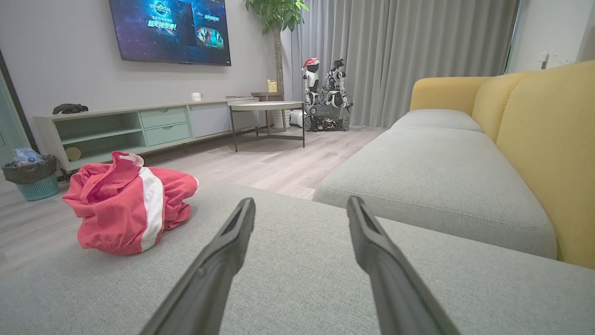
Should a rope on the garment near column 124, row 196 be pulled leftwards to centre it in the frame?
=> no
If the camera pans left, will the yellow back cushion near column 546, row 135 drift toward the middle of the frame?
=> no
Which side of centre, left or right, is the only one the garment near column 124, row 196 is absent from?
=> right
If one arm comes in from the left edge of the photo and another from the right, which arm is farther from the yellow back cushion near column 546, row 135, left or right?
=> left
